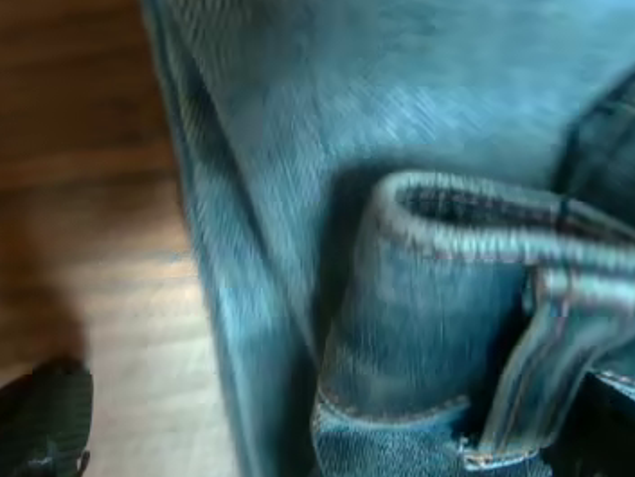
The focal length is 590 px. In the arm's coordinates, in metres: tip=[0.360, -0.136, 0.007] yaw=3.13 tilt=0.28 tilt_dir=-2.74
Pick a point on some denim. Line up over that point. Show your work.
Denim: at (405, 2)
Where the gripper would land: (316, 388)
Offset right in the picture ≈ 0.014 m
Offset up in the picture ≈ 0.060 m
Picture right, in the arm's axes = (cos(yaw), sin(yaw)) = (cos(3.13), sin(3.13)) = (-1.000, 0.012)
Picture up, in the arm's axes = (-sin(yaw), cos(yaw)) = (-0.012, -1.000)
Move = offset right * picture right + offset up * picture up = 0.014 * (-1.000, 0.012) + 0.060 * (-0.012, -1.000) = (-0.015, -0.060) m
Target = tip + move = (0.360, -0.136) + (-0.015, -0.060) = (0.345, -0.196) m
Length of the move = sqrt((-0.015)^2 + (-0.060)^2) = 0.062 m
Lined up already (within 0.02 m)? 0.062 >= 0.02, so no
